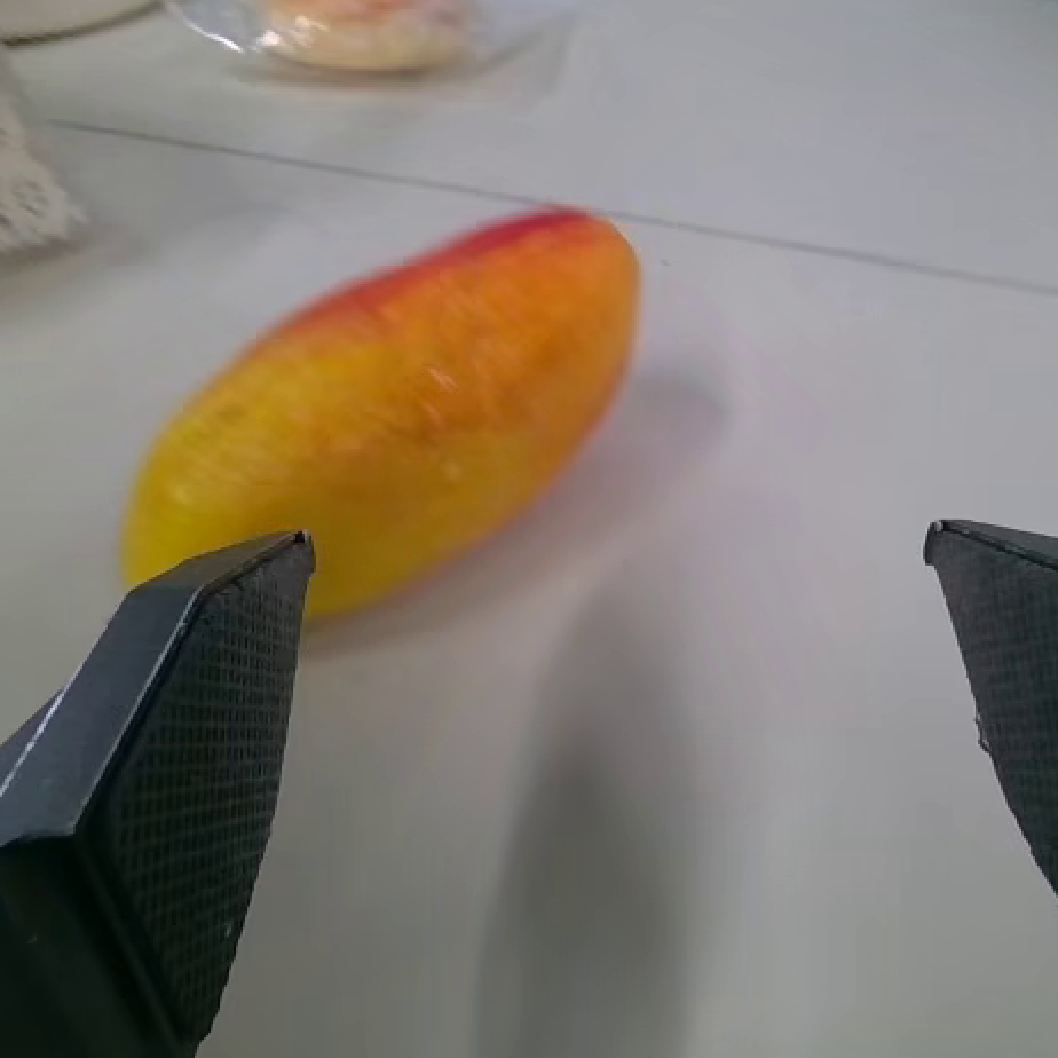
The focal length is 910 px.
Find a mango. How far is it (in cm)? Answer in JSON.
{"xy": [404, 413], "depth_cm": 14.1}
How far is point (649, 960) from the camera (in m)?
0.121
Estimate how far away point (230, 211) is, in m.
0.268
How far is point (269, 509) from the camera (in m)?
0.134
